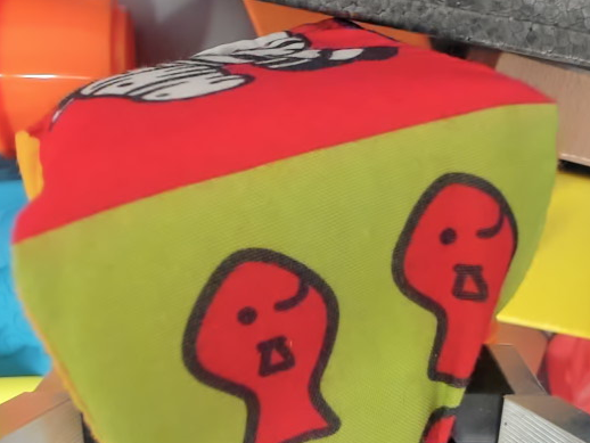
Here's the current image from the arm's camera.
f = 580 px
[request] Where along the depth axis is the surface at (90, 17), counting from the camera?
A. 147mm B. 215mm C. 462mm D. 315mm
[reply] A.
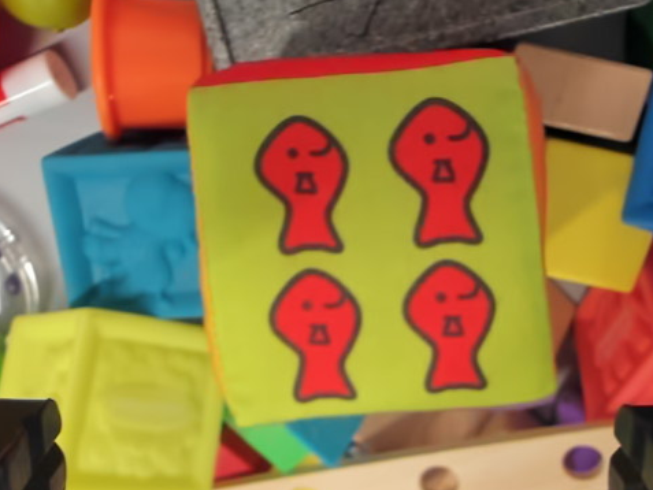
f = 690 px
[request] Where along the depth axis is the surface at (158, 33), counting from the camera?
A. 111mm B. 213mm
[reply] B.
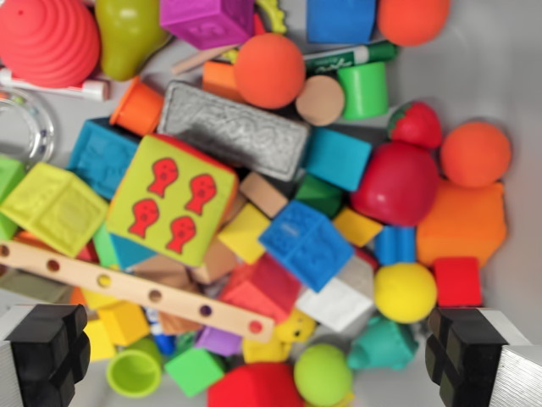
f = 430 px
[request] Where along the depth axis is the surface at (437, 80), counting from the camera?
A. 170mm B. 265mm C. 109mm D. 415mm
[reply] D.
